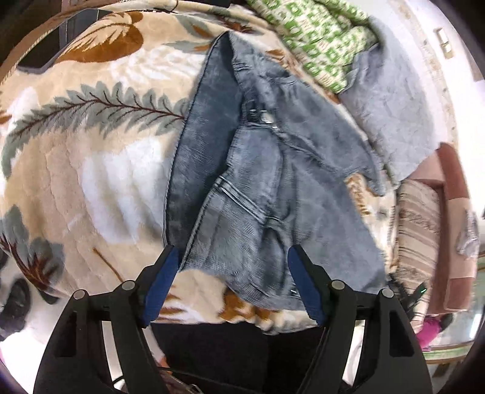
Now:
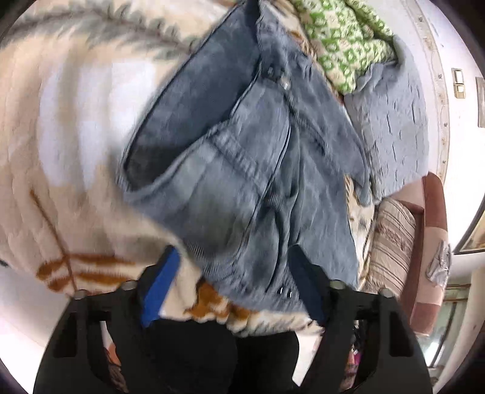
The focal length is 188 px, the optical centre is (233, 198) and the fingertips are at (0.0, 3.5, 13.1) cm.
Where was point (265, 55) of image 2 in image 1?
[247, 93]
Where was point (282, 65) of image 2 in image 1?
[263, 100]
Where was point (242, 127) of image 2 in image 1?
[238, 173]
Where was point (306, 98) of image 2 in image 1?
[295, 118]
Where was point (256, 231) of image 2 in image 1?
[262, 250]
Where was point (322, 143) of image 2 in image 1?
[316, 157]
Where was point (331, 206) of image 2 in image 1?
[337, 210]
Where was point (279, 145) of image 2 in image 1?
[272, 176]
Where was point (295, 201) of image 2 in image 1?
[294, 219]
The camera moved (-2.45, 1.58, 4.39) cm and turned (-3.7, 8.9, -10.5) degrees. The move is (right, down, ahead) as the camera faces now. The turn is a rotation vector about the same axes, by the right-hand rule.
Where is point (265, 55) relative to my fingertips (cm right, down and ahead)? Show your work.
Same point in image 1: (247, 93)
Lens distortion: too large to triangulate
Depth by eye ≈ 15.8 cm
Right of the camera ≈ 3.5 cm
Down from the camera ≈ -15.6 cm
Offset = (right, down, depth) − fingertips = (3.5, -15.6, 15.8) − (0.0, 3.5, 13.1) = (3.5, -19.1, 2.7) cm
Between the fingers? no
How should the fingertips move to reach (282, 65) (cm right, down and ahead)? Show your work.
Same point in image 1: (263, 100)
Lens distortion: too large to triangulate
Depth by eye ≈ 17.0 cm
Right of the camera ≈ 5.6 cm
Down from the camera ≈ -15.3 cm
Offset = (right, down, depth) − fingertips = (5.6, -15.3, 17.0) − (0.0, 3.5, 13.1) = (5.6, -18.8, 3.9) cm
Between the fingers? no
